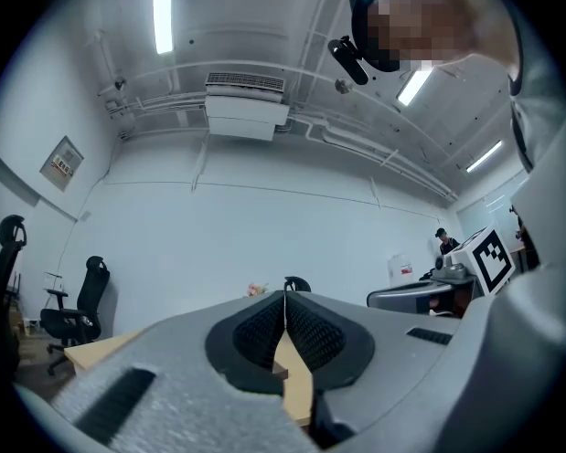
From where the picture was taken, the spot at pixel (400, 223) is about 1.874 m away.
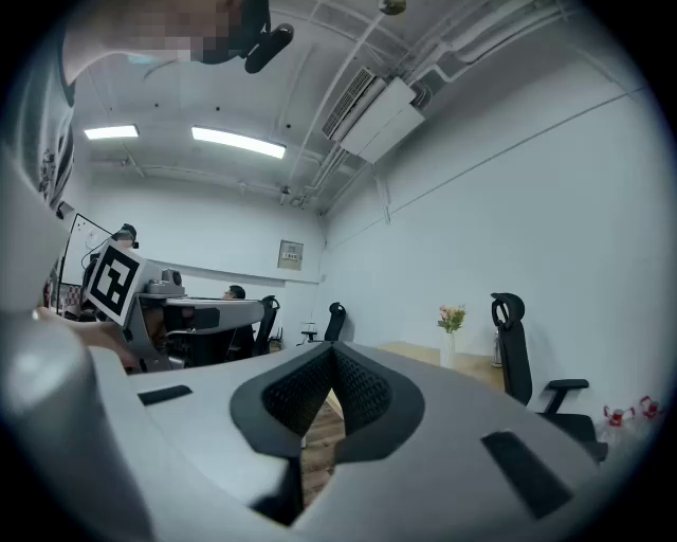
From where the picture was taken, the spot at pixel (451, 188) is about 1.116 m away.
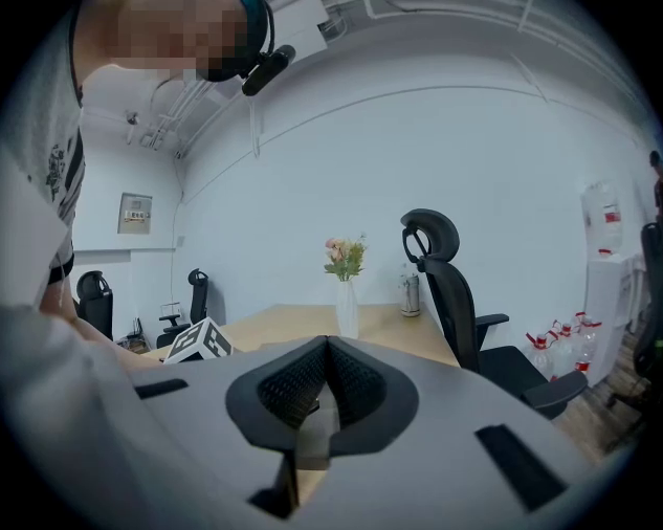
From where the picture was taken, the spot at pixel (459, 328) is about 0.276 m away.
